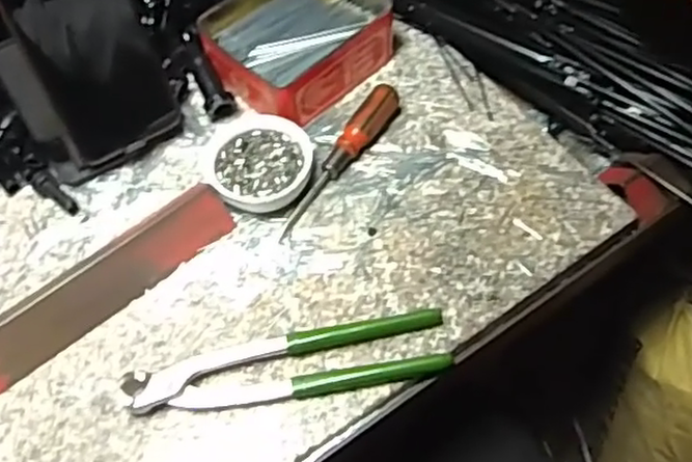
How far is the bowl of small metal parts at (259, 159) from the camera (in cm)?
49.5
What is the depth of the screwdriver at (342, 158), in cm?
49.2
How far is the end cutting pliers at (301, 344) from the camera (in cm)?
43.1
